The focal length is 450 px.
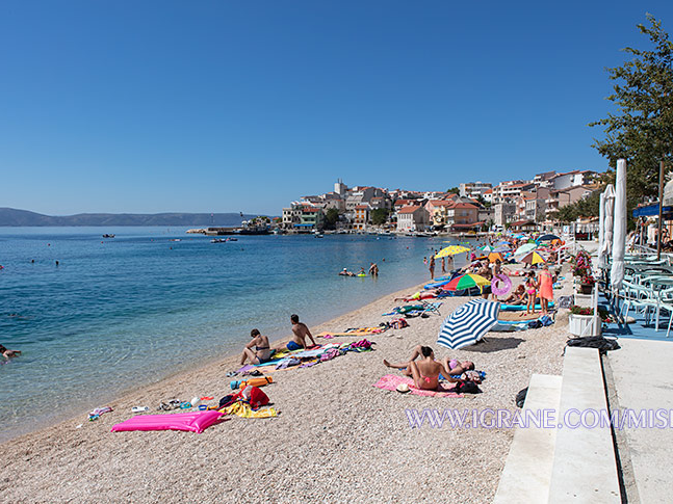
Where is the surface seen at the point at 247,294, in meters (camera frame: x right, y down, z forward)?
(-5.08, 2.44, 26.07)

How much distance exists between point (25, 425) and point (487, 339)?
9.37 m

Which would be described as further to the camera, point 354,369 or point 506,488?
point 354,369

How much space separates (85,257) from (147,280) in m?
34.6

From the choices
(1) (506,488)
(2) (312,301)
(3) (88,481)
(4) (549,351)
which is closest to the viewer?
(1) (506,488)

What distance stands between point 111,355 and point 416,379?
10.0m

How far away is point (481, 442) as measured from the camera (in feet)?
16.1

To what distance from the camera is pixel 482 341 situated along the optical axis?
9.99 metres

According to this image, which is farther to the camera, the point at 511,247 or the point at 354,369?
the point at 511,247

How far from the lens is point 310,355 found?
417 inches

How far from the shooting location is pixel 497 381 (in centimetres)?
703

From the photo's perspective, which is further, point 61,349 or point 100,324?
point 100,324

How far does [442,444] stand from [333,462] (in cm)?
123

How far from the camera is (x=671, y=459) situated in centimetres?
345

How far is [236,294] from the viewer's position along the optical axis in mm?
26192

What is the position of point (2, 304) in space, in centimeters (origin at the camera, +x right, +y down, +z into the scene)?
(-1787, 285, 2502)

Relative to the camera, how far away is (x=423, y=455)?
4.80 meters

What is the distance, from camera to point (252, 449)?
18.7ft

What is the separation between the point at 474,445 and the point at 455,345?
13.9 ft

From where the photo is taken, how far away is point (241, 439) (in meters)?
6.10

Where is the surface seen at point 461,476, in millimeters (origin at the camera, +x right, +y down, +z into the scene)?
(1181, 2124, 4232)

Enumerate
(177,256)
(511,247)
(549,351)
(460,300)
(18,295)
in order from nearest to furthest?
(549,351) < (460,300) < (18,295) < (511,247) < (177,256)

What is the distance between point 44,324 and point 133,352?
7926 mm
